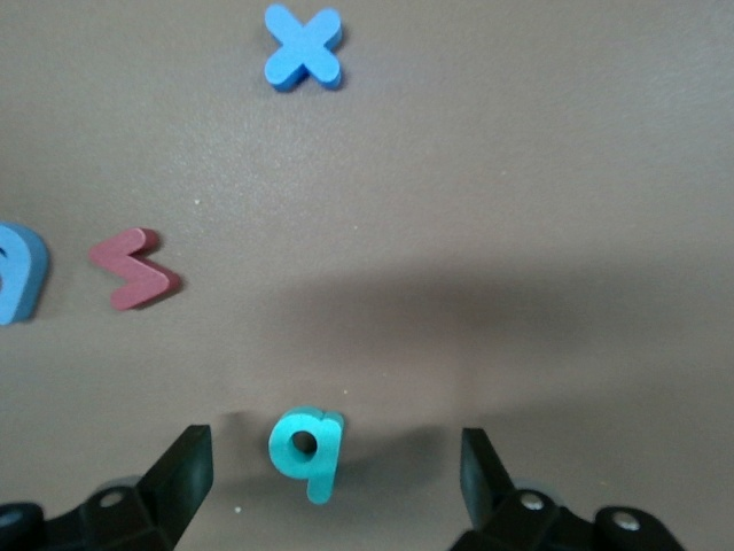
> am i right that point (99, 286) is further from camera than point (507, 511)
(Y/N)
Y
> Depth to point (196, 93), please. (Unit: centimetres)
15.4 centimeters
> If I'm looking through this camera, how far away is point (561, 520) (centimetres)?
10.2 centimeters
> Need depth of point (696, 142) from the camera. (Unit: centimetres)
14.9 centimeters
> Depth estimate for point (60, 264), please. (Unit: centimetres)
16.1 centimeters
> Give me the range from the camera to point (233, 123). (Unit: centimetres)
15.4 centimeters
